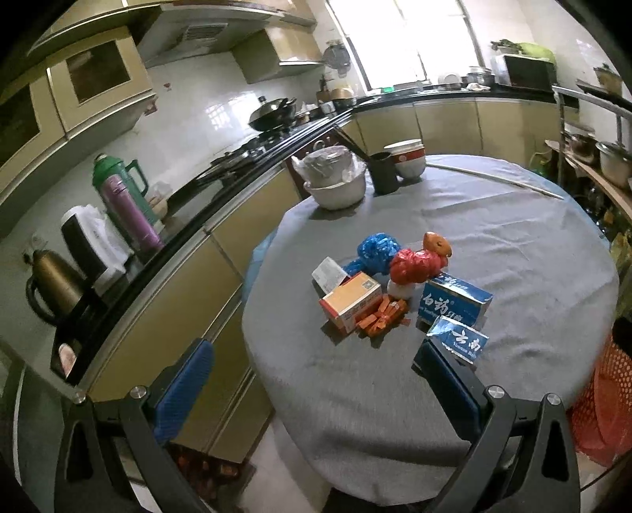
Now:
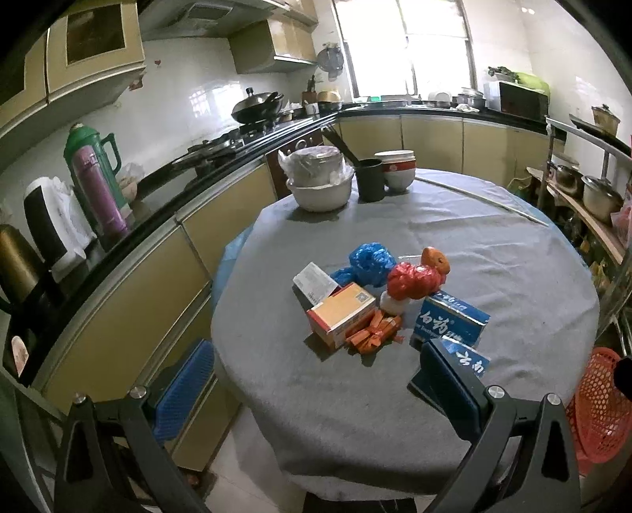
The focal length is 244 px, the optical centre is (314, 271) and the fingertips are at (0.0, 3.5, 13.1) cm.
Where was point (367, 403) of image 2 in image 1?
[374, 382]
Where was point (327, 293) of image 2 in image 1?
[337, 283]
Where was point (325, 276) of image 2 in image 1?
[337, 268]
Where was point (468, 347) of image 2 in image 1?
[466, 327]
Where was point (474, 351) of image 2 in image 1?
[473, 330]
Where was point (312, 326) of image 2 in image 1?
[326, 313]
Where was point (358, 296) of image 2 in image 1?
[365, 284]
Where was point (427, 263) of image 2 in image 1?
[427, 248]
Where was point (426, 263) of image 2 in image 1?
[426, 248]
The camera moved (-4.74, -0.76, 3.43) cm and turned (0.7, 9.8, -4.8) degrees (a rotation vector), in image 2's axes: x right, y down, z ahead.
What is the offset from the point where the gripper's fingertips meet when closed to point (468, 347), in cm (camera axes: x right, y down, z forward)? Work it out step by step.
Same point in image 1: (466, 327)
Lens distortion: too large to triangulate
Depth ~ 22.4 cm
Right of the camera ~ 17.3 cm
Down from the camera ~ 8.6 cm
Offset = (right, down, depth) - fingertips = (17.3, 8.6, 22.4) - (0.0, 3.5, 13.1) = (17.3, 5.1, 9.3) cm
Between the fingers? no
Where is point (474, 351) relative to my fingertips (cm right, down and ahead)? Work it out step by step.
Same point in image 1: (473, 330)
Lens distortion: too large to triangulate
Depth ~ 21.9 cm
Right of the camera ~ 18.0 cm
Down from the camera ~ 9.0 cm
Offset = (right, down, depth) - fingertips = (18.0, 9.0, 21.9) - (0.0, 3.5, 13.1) = (18.0, 5.5, 8.8) cm
Between the fingers? no
